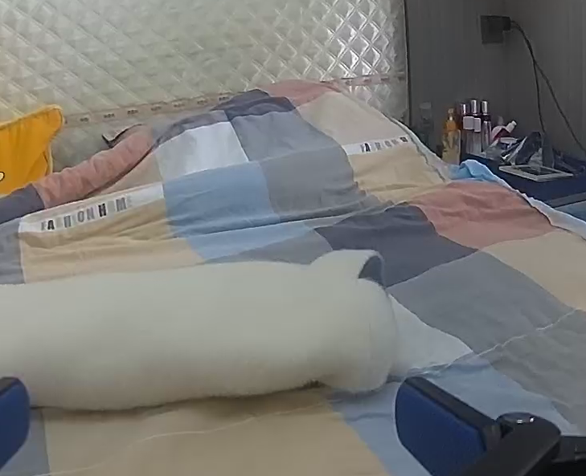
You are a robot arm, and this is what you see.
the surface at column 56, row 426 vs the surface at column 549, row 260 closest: The surface at column 56, row 426.
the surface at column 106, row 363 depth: 46.3 cm.
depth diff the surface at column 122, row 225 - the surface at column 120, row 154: -14.4 cm.
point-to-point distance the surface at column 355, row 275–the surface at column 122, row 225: 49.1 cm.
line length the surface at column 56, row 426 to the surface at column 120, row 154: 69.2 cm.
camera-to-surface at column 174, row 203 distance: 93.2 cm.
